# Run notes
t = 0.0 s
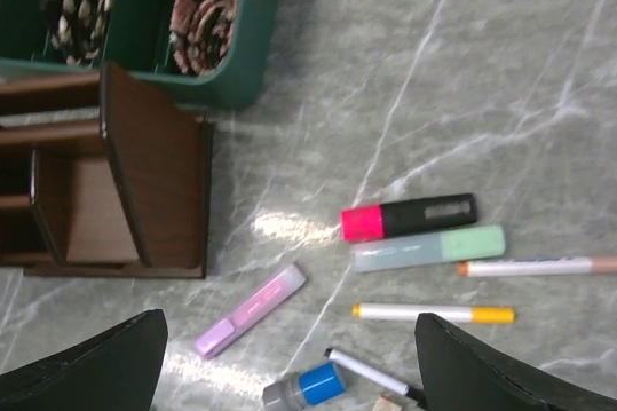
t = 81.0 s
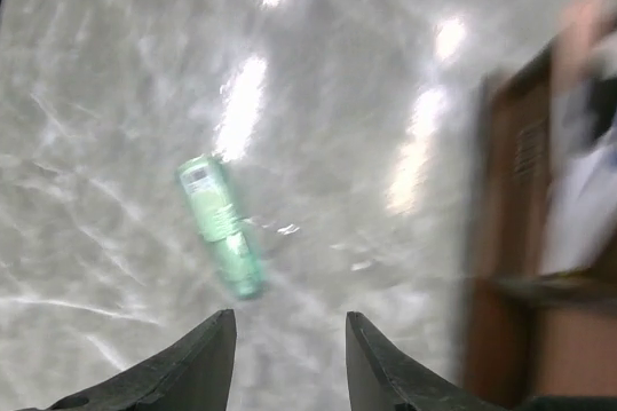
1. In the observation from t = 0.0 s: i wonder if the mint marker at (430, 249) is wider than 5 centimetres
No
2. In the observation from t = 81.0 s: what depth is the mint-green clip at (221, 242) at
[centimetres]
About 26 centimetres.
